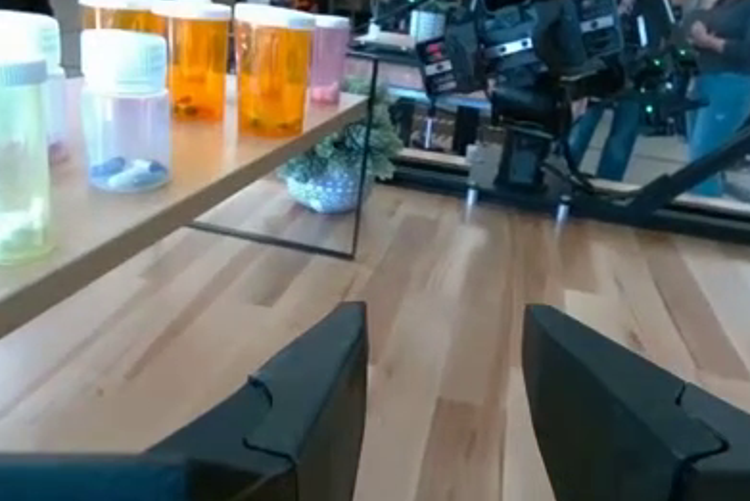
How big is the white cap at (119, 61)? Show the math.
Actual span ~ 3.0 cm
Endpoints: (81, 61), (165, 61)
Span in the image = 165 - 81 = 84 px
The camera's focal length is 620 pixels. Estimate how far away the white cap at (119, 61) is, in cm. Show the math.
Depth = focal length * actual span / span in the image = 620 * 3.0 / 84 = 22.1 cm
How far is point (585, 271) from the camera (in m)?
0.60
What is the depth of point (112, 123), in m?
0.24
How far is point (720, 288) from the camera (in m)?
0.59
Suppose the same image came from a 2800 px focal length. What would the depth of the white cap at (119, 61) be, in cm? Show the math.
Depth = focal length * actual span / span in the image = 2800 * 3.0 / 84 = 100.0 cm
